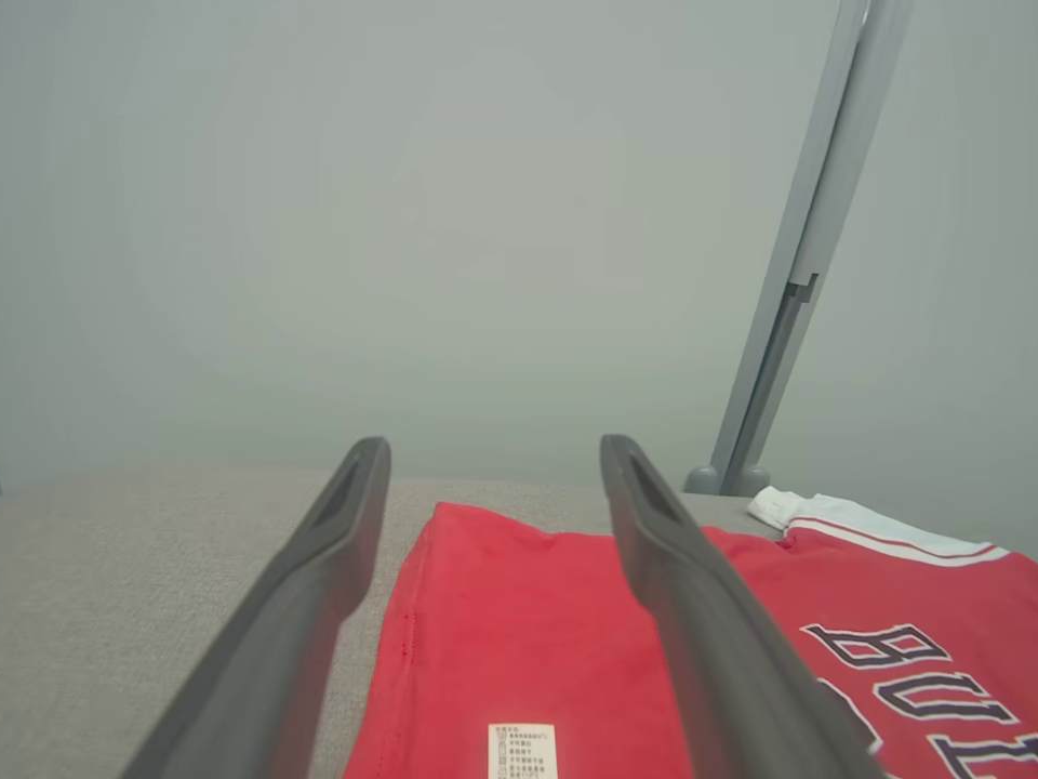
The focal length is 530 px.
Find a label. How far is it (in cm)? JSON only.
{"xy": [521, 742], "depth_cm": 21.2}
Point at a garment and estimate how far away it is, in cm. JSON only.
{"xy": [940, 631], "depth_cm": 28.2}
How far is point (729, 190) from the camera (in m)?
0.579
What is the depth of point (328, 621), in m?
0.074
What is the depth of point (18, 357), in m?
0.596
